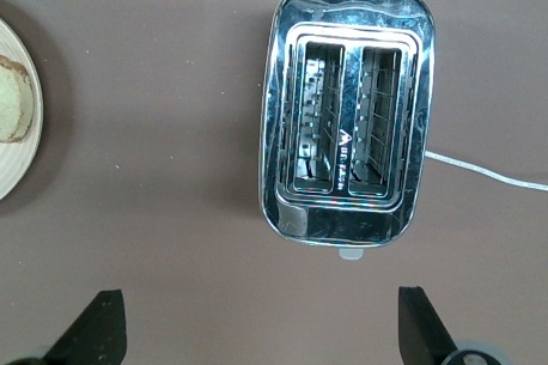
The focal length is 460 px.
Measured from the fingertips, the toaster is 278mm away.
